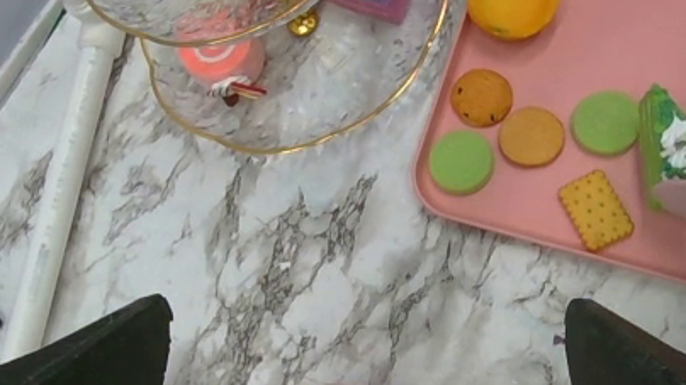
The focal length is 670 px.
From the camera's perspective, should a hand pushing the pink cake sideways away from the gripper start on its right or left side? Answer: right
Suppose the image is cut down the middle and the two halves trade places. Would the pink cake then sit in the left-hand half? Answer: no
